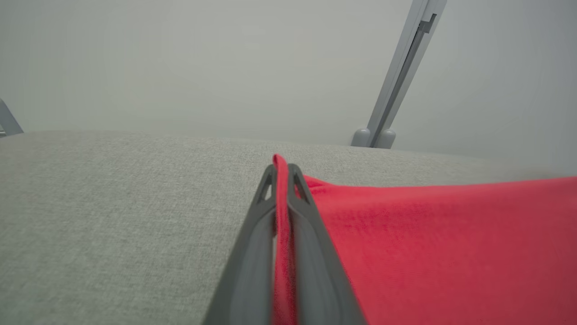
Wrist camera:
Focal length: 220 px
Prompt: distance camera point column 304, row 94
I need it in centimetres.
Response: 50.1 cm

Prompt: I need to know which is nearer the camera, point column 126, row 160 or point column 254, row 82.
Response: Point column 126, row 160

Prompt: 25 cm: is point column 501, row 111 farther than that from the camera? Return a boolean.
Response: True

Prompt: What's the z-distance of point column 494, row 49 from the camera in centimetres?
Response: 44.1 cm

